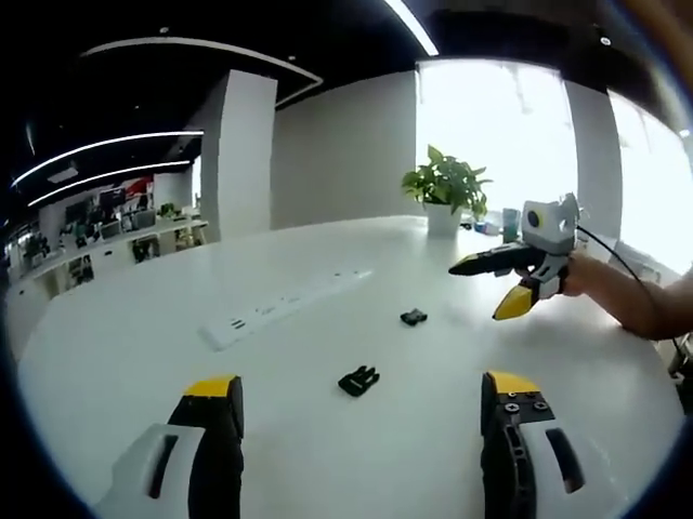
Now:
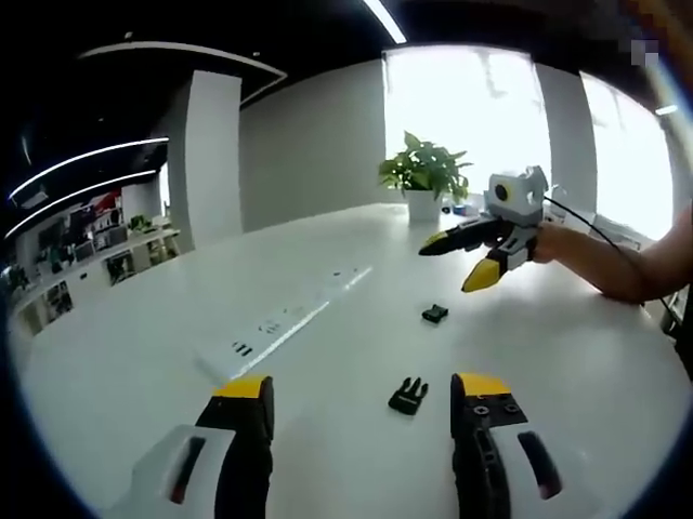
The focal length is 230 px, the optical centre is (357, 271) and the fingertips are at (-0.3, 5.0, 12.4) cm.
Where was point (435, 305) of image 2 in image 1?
[417, 309]
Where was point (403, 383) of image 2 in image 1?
[358, 369]
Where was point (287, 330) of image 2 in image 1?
[280, 314]
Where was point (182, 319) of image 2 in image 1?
[194, 297]
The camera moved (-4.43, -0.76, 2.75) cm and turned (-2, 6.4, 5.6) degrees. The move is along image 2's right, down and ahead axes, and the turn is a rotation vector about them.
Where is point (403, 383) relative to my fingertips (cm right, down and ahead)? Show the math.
Match in image 1: (358, 369)
Lens distortion: small
Without the rotation = (358, 369) rotated by (2, -6.4, -5.6) degrees = (342, 361)
Shift in x = 342 - 403 = -61 px
Pixels from centre = 342 - 357 = -15 px
Depth = (focal length × move right - pixels from centre × move ahead) / shift = (230 × (-4.43) - (-15) × 2.75) / (-61) = (-1018.9 - (-41.25)) / (-61) = -977.65 / (-61) = 16.0 cm
Right of the camera ≈ 3.6 cm
Down from the camera ≈ 8.7 cm
From the fingertips = (right, down, depth) - fingertips = (3.6, 8.7, 16.0) - (-0.3, 5.0, 12.4) = (3.9, 3.7, 3.6) cm
Would the fingertips close on that exact spot? no
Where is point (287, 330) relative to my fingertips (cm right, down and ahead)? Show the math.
Match in image 1: (280, 314)
Lens distortion: small
Without the rotation = (280, 314) rotated by (2, -6.4, -5.6) degrees = (255, 316)
Shift in x = 255 - 287 = -32 px
Pixels from centre = 255 - 357 = -102 px
Depth = (focal length × move right - pixels from centre × move ahead) / shift = (230 × (-4.43) - (-102) × 2.75) / (-32) = (-1018.9 - (-280.5)) / (-32) = -738.4 / (-32) = 23.1 cm
Right of the camera ≈ -7.4 cm
Down from the camera ≈ 6.2 cm
From the fingertips = (right, down, depth) - fingertips = (-7.4, 6.2, 23.1) - (-0.3, 5.0, 12.4) = (-7.1, 1.2, 10.7) cm
Would the fingertips close on that exact spot? no
